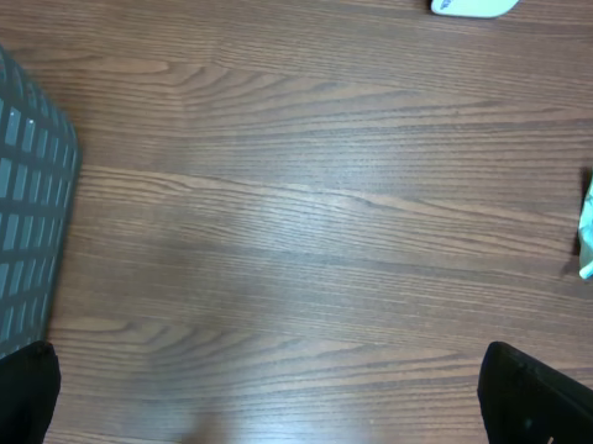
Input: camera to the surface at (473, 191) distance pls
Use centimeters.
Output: 46.1 cm
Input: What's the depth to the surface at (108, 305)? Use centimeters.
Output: 41.1 cm
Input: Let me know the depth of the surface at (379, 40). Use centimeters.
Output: 45.8 cm
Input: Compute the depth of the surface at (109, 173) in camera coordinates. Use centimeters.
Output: 41.8 cm
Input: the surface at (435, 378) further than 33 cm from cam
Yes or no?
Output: Yes
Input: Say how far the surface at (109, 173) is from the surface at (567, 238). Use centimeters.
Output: 51.1 cm
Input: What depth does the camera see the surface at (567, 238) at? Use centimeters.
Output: 47.1 cm
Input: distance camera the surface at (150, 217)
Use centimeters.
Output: 42.1 cm
